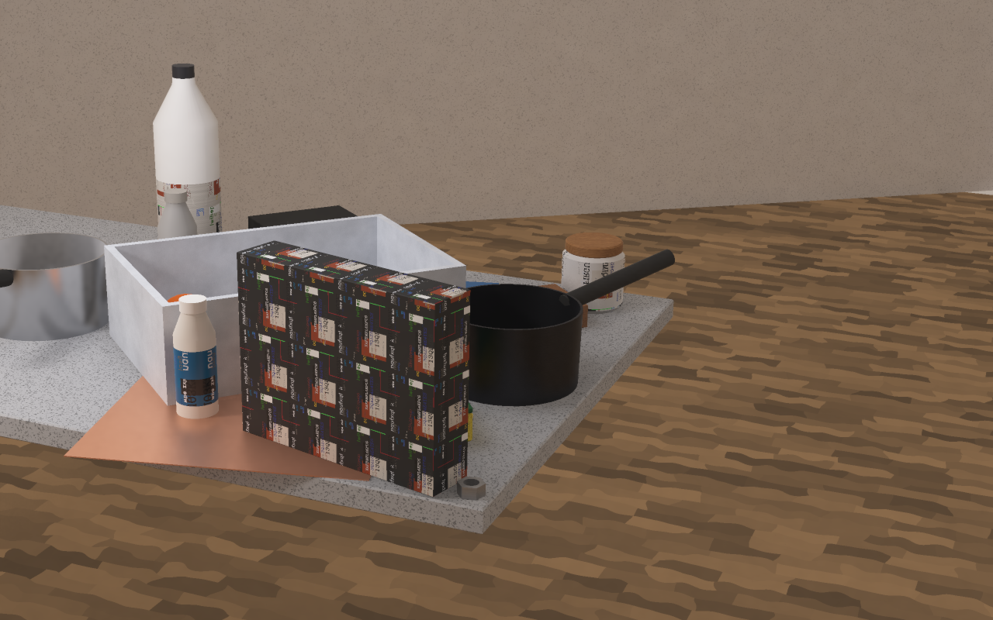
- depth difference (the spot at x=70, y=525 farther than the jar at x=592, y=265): 1.03 m
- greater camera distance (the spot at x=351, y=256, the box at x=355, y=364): the spot at x=351, y=256
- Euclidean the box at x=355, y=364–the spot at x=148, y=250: 0.51 m
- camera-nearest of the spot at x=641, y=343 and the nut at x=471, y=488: the nut at x=471, y=488
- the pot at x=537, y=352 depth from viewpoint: 1.74 m
